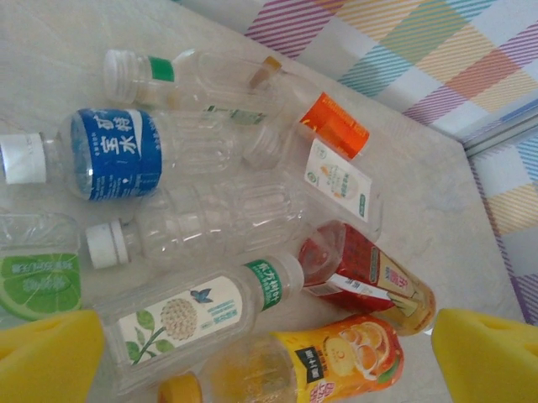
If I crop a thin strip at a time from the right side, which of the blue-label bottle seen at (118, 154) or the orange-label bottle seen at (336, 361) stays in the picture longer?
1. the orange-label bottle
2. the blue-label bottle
2
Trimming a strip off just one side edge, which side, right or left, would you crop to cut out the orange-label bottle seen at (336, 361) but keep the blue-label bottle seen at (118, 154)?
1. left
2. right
2
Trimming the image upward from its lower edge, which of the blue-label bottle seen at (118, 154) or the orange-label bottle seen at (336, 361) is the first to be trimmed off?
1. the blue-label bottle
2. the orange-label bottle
2
